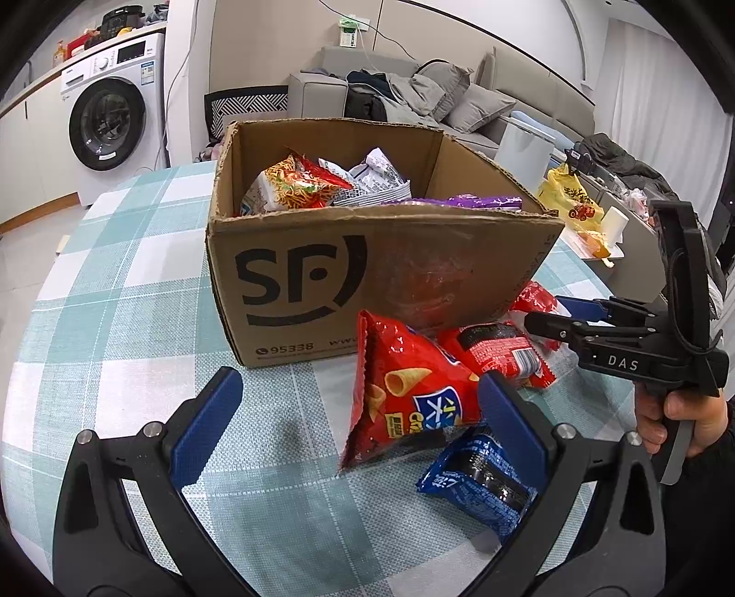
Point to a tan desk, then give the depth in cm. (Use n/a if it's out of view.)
n/a
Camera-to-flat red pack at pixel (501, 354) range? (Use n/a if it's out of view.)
About 16.8 centimeters
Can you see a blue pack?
Yes
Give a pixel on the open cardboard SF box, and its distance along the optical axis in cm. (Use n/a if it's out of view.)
(321, 280), 12.6 centimeters
